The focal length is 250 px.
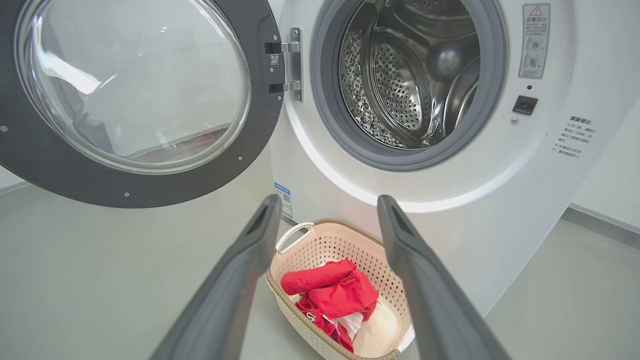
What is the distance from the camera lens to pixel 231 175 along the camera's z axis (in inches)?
19.62

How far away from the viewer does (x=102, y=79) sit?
324 millimetres

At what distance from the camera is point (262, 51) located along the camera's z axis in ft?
1.426

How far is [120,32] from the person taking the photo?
31.2cm

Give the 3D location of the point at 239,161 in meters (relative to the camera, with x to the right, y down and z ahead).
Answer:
(-0.161, -0.074, 0.494)

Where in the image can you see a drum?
(414, 74)

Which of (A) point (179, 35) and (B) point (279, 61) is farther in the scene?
(B) point (279, 61)

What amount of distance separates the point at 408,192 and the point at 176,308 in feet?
1.814

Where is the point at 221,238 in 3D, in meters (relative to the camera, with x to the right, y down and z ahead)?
(-0.286, 0.116, 0.716)

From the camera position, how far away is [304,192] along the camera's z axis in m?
0.623

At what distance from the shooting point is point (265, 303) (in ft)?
1.847

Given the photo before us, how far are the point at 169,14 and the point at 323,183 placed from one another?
389 millimetres

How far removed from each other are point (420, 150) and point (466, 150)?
76 mm

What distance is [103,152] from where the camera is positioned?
14.22 inches

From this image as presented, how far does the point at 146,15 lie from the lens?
1.053 feet

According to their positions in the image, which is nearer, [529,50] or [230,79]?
[529,50]

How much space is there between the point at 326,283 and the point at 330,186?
0.212 meters
